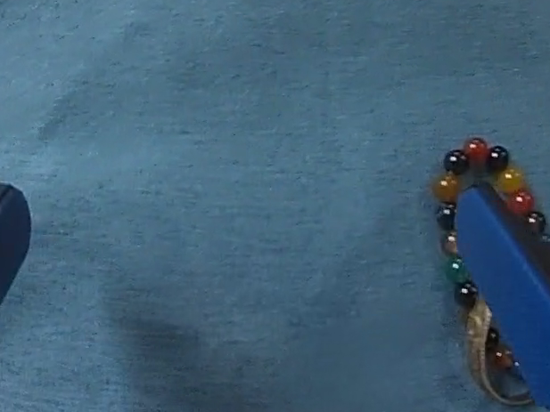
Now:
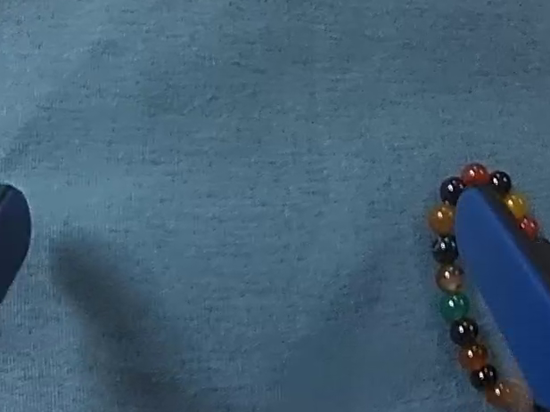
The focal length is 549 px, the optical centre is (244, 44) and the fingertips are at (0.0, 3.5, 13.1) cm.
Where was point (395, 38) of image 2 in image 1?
[401, 25]
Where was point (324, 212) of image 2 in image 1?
[337, 179]
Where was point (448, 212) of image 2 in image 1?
[451, 180]
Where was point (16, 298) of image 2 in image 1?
[50, 257]
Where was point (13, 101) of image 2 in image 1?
[51, 78]
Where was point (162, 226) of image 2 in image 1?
[189, 189]
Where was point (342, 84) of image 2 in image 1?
[353, 65]
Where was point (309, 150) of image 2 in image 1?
[323, 124]
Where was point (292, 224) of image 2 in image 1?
[308, 189]
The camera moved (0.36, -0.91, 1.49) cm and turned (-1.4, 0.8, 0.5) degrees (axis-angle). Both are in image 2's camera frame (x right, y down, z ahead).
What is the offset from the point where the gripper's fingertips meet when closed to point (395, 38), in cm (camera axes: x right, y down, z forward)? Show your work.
Same point in image 1: (401, 25)
Lens distortion: small
With the camera's turn undone = (401, 25) rotated by (1.4, -0.8, -0.5) degrees = (393, 10)
Parallax in y = 10 - 38 = -28 px
Pixels from centre = 10 - 44 = -34 px
Depth = (focal length × move down - pixels from centre × move ahead) / parallax = (549 × (-0.91) - (-34) × 1.49) / (-28) = (-499.59 - (-50.66)) / (-28) = -448.93 / (-28) = 16.0 cm
Right of the camera = (x - centre x) × depth / focal length = (395 - 244) × 16.0 / 549 = 4.4 cm
Down from the camera = (y - centre y) × depth / focal length = (38 - 44) × 16.0 / 549 = -0.2 cm
Offset = (right, down, depth) - fingertips = (4.4, -0.2, 16.0) - (0.0, 3.5, 13.1) = (4.4, -3.7, 2.9) cm
Would closing now pinch that exact spot? no
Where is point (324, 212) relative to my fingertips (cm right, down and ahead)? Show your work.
Same point in image 1: (337, 179)
Lens distortion: small
With the camera's turn undone = (337, 179) rotated by (1.4, -0.8, -0.5) degrees = (330, 164)
Parallax in y = 164 - 212 = -48 px
Pixels from centre = 164 - 44 = 120 px
Depth = (focal length × move down - pixels from centre × move ahead) / parallax = (549 × (-0.91) - 120 × 1.49) / (-48) = (-499.59 - 178.8) / (-48) = -678.39 / (-48) = 14.1 cm
Right of the camera ≈ 2.2 cm
Down from the camera ≈ 4.5 cm
Offset = (right, down, depth) - fingertips = (2.2, 4.5, 14.1) - (0.0, 3.5, 13.1) = (2.2, 1.0, 1.0) cm
Would closing now pinch that exact spot? maybe
